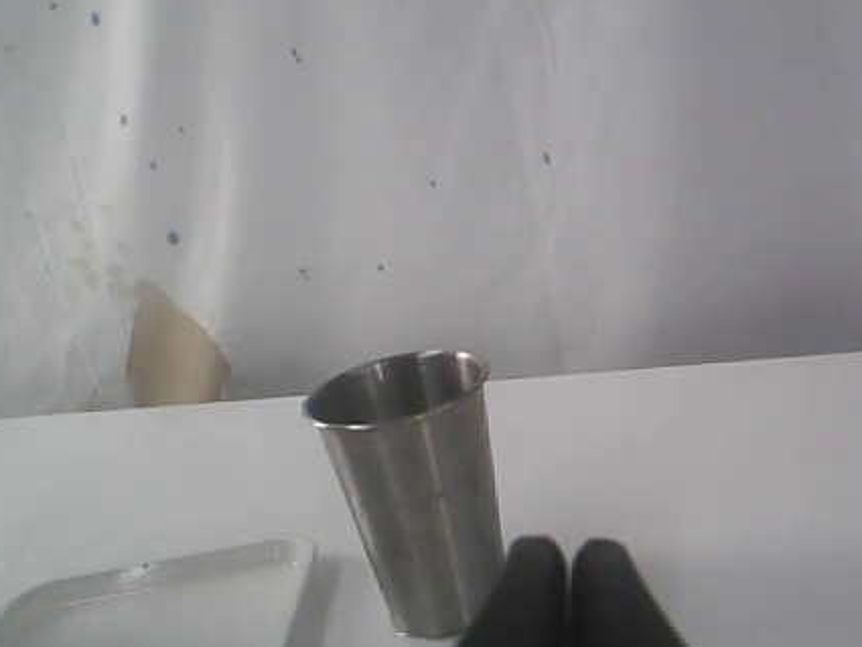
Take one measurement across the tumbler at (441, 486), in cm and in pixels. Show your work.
Actual size: about 6.1 cm
Edges: (356, 522), (491, 466)
Apparent size = sqrt((491 - 356)^2 + (522 - 466)^2) = 146 px
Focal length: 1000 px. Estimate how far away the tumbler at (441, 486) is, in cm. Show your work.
Depth = focal length * actual size / apparent size = 1000 * 6.1 / 146 = 41.8 cm
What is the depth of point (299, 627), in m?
0.455
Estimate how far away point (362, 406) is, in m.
0.484
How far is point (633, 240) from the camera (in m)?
0.699
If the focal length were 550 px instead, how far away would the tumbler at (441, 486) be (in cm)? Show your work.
Depth = focal length * actual size / apparent size = 550 * 6.1 / 146 = 23.0 cm
